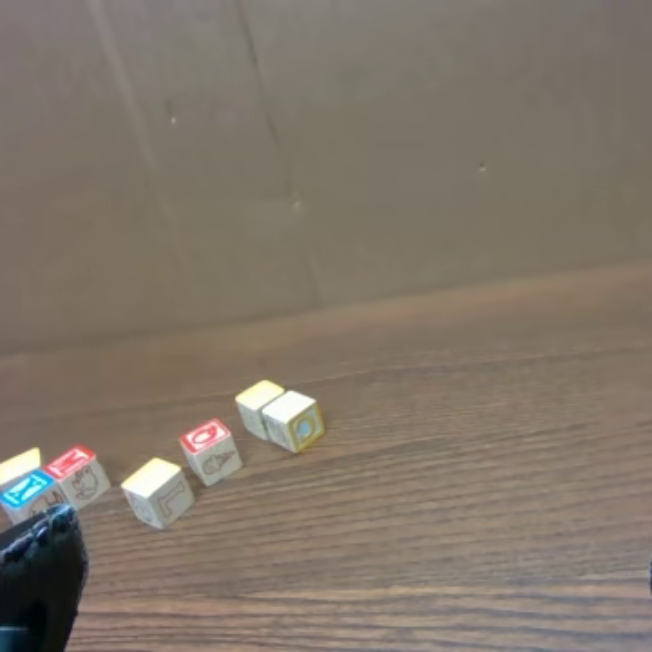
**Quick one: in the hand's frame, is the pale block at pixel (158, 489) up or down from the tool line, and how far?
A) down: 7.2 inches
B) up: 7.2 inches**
A

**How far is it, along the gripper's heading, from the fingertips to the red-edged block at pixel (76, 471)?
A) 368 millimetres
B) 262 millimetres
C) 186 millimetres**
B

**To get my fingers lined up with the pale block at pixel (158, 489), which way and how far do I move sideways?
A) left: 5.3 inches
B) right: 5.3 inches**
A

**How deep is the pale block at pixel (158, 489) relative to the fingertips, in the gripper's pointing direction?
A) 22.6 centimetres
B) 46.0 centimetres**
A

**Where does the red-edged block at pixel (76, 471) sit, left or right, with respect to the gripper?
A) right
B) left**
B

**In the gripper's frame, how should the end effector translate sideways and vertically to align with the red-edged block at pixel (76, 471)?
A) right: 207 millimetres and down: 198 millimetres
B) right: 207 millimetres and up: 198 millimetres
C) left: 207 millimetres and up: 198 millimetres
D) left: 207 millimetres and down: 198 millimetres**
D

